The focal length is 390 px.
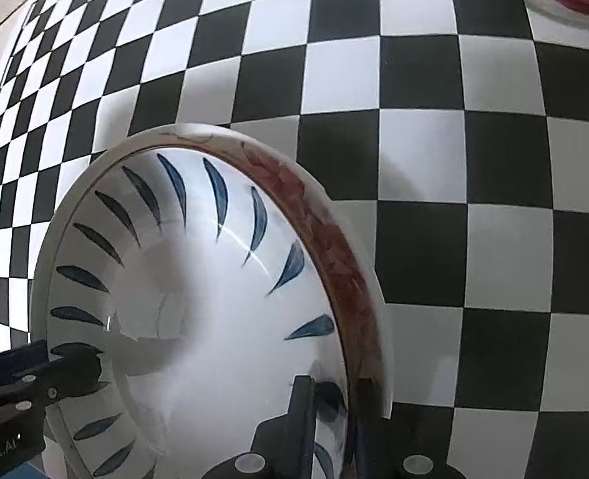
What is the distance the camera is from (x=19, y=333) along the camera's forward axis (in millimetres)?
286

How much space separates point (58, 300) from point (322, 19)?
0.698 ft

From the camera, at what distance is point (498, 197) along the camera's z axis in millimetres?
156

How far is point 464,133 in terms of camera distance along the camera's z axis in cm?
16.5

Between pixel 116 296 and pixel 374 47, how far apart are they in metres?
0.188

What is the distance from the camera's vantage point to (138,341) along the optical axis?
18.2cm

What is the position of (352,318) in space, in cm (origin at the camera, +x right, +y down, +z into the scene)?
(1.6, 2.2, 10.4)

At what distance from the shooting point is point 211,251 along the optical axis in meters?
0.168

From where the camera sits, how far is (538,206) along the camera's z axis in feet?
0.489

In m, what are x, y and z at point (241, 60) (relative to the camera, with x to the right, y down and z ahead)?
(-0.034, -0.108, 0.215)

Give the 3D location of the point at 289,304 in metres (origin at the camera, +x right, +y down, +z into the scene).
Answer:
(-0.002, 0.026, 0.151)

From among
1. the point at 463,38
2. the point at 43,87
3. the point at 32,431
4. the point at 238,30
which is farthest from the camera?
the point at 43,87

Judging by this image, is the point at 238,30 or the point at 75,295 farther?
the point at 238,30

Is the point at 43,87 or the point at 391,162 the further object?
the point at 43,87

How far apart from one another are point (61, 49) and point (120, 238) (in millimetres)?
275

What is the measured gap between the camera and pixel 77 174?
263mm

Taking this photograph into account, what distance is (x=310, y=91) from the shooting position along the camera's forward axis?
0.196m

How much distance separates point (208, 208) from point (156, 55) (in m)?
0.159

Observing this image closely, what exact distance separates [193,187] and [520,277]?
147 mm

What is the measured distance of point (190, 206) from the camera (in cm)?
16.6

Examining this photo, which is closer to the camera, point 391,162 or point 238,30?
point 391,162

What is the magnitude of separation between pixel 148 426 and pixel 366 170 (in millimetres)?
171

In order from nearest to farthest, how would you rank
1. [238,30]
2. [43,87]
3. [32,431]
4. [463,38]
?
[32,431] < [463,38] < [238,30] < [43,87]
